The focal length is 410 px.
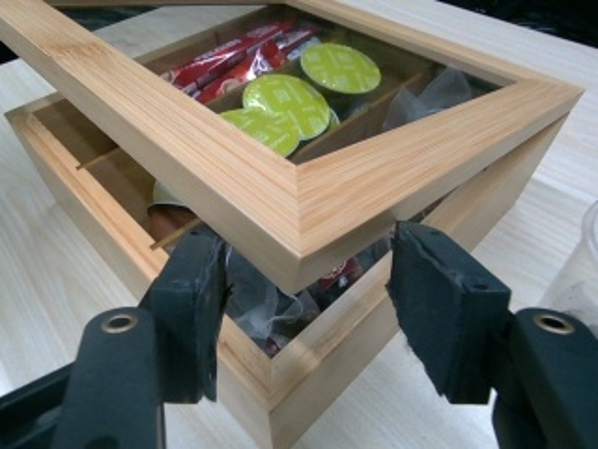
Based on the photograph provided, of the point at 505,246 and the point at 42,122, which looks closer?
the point at 42,122

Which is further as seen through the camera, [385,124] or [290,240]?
[385,124]

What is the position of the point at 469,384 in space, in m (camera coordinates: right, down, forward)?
(0.030, 0.029, 0.074)

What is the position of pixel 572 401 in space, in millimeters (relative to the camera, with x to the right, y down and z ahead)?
(33, 22, 51)

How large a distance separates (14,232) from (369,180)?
10.41 inches

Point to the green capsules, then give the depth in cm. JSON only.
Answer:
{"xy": [284, 98], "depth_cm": 24.3}

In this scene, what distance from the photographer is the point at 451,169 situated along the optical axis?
121 mm

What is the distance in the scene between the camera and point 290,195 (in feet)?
0.289

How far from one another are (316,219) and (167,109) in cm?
6.3

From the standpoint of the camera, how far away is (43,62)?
6.03 inches

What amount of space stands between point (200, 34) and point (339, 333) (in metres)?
0.227

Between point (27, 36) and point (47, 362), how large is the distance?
15.8 cm

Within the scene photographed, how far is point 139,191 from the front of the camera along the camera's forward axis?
0.225 m

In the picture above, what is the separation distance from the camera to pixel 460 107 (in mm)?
183

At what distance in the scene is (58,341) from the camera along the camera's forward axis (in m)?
0.213

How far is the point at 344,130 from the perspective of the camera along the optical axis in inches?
8.66

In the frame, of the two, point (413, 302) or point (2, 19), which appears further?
point (2, 19)

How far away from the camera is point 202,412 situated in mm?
192
